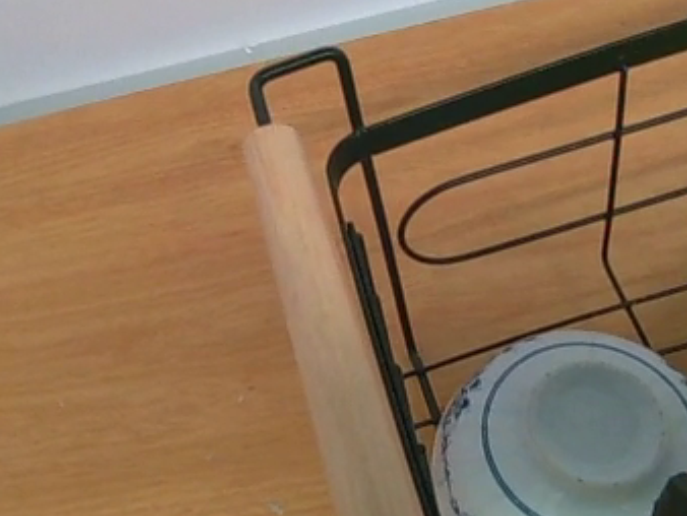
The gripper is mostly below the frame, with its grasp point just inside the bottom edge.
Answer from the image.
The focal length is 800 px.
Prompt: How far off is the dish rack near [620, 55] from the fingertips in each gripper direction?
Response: Right by 12.5 cm; up by 0.3 cm; forward by 22.0 cm.

